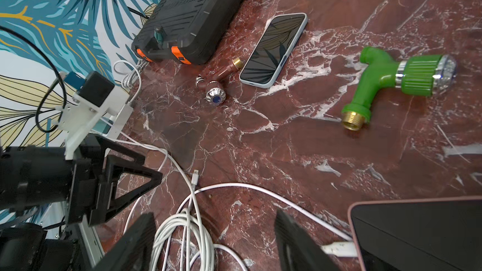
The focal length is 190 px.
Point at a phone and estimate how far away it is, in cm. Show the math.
Location: (263, 66)
Edge pixels: (252, 85), (294, 13)
Apparent span = sqrt((294 - 252)^2 + (85 - 13)^2) = 83 px
Actual span: about 15.5 cm
Depth = focal length * actual span / apparent span = 190 * 15.5 / 83 = 35.5 cm
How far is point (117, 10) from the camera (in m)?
0.664
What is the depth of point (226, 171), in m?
0.300
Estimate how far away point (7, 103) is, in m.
0.520
